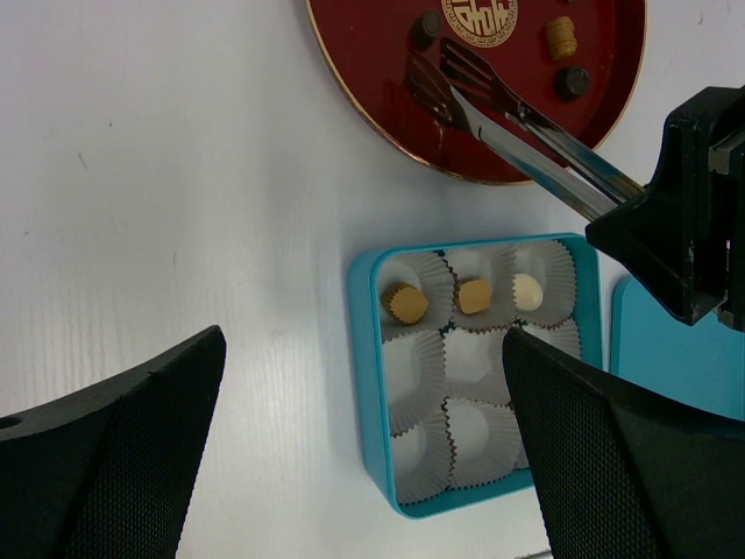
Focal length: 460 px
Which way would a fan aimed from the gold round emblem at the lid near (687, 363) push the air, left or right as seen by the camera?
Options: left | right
right
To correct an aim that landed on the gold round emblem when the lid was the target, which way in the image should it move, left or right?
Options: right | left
right
